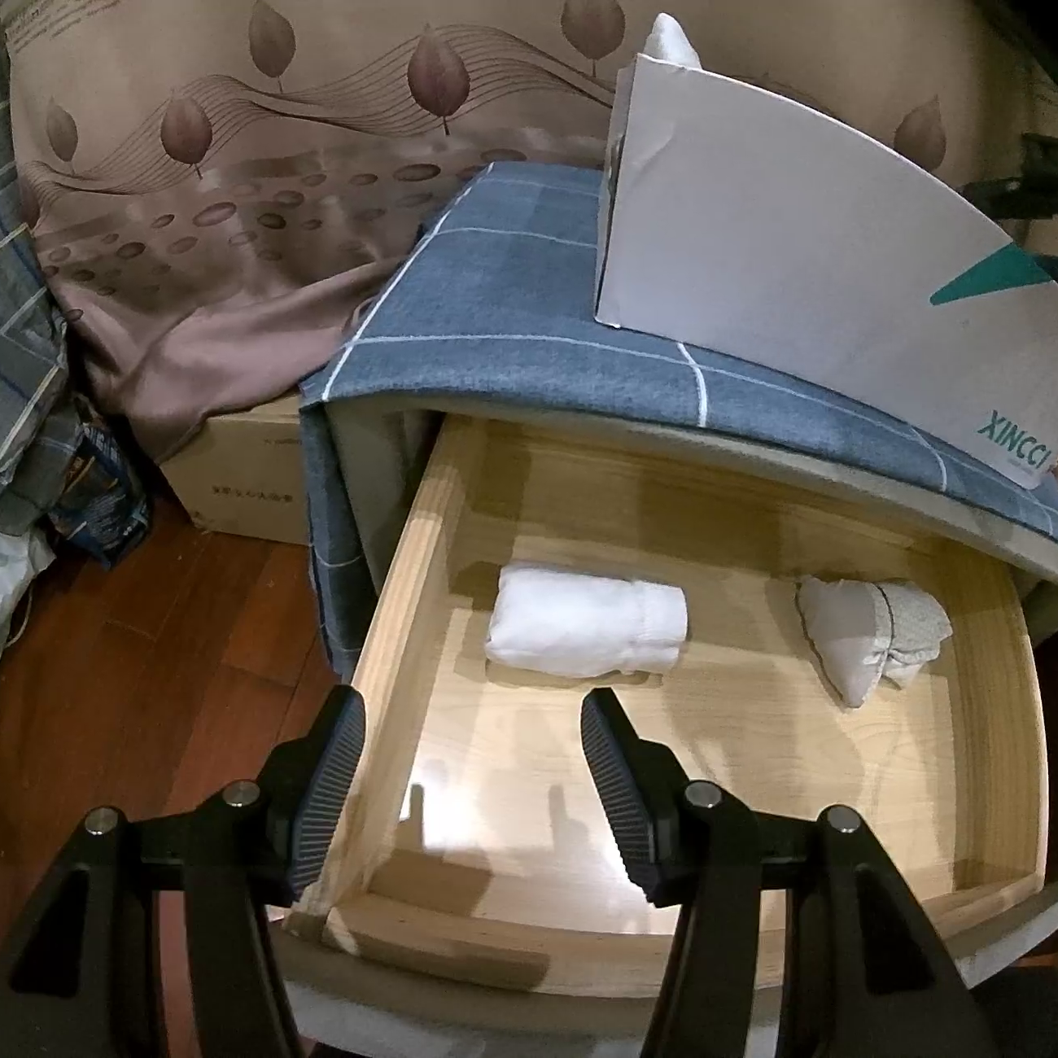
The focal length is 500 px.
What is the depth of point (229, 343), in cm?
48.2
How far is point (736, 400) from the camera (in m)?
0.147
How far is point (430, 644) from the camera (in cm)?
23.2
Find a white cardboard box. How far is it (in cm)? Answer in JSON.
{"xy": [762, 233], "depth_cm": 12.7}
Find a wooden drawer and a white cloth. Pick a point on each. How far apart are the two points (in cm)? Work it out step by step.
Wooden drawer: pixel (472, 861), depth ≈ 19.9 cm
White cloth: pixel (558, 622), depth ≈ 21.4 cm
Difference across the image ≈ 11.6 cm
Depth difference = 21.4 − 19.9 = 1.5 cm
Distance = √(difference across the image² + depth difference²) = √(11.6² + 1.5²) = 11.7 cm
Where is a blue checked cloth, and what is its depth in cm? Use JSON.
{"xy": [486, 313], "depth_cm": 18.1}
